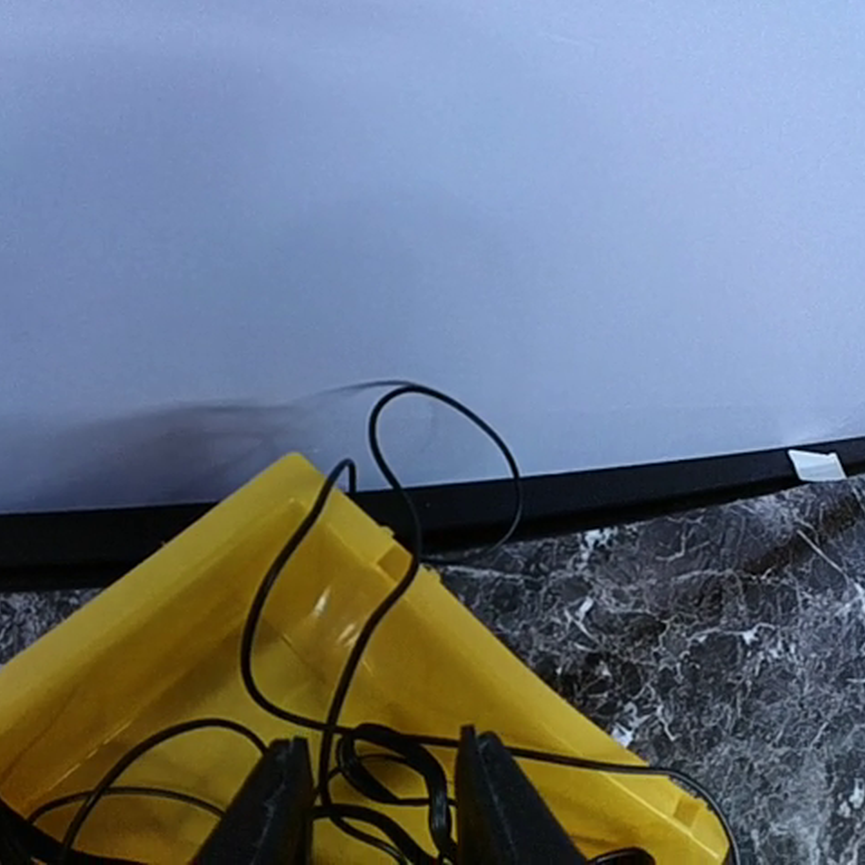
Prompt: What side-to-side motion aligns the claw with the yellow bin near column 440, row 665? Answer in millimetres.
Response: 13 to the right

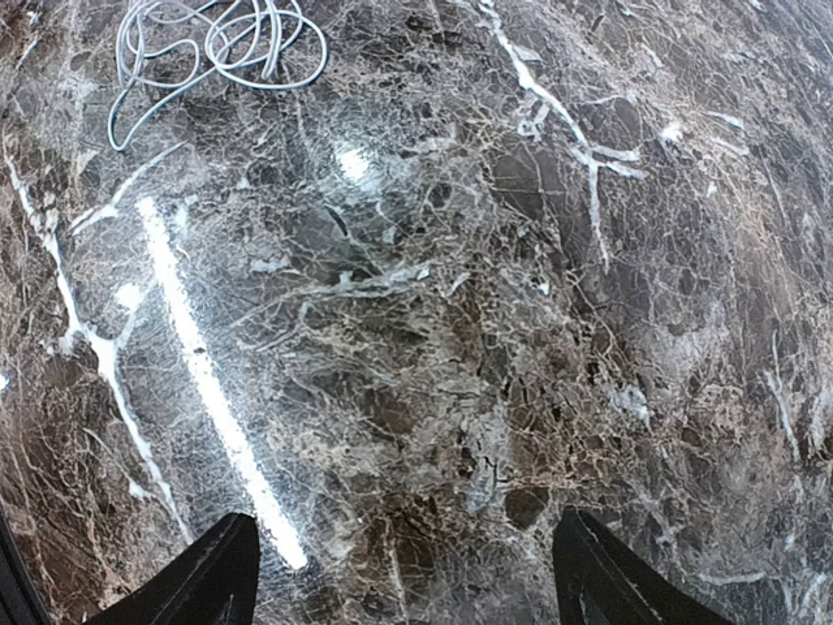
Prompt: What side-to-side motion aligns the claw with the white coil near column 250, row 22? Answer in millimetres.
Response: 79 to the left

